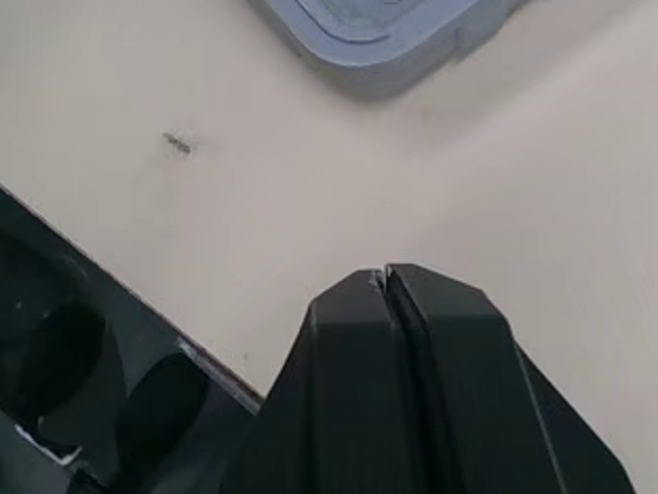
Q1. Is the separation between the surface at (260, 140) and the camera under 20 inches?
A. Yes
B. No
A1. A.

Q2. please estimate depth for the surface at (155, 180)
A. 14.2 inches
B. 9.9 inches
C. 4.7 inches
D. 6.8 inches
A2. D.

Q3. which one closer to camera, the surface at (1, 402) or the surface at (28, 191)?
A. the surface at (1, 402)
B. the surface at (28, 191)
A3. B.

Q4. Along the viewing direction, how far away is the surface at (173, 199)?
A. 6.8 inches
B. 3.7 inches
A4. A.

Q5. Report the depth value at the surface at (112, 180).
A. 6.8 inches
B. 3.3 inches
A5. A.

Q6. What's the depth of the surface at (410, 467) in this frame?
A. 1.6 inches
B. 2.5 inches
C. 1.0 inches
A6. B.

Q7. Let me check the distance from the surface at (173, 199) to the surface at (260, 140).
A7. 0.9 inches

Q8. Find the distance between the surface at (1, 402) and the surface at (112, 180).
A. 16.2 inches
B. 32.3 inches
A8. A.

